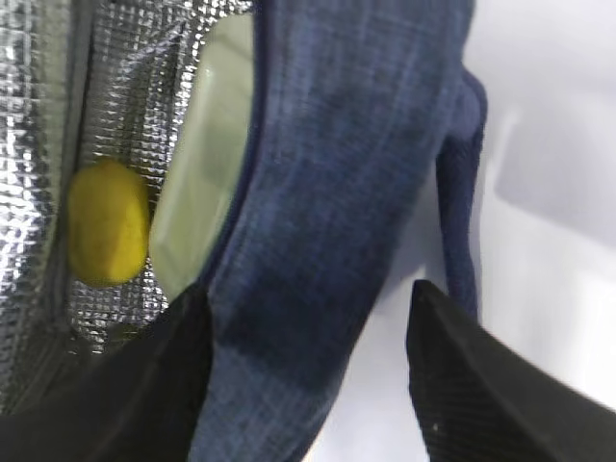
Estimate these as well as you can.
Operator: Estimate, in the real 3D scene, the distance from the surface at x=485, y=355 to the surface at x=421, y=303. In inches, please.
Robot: 0.9 inches
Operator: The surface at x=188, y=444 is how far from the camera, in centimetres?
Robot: 10.1 centimetres
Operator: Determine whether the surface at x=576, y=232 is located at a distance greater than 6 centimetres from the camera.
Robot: yes
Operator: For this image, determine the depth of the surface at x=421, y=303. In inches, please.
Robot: 4.2 inches
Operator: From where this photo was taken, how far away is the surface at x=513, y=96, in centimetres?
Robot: 16.7 centimetres
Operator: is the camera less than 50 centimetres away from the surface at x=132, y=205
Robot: yes
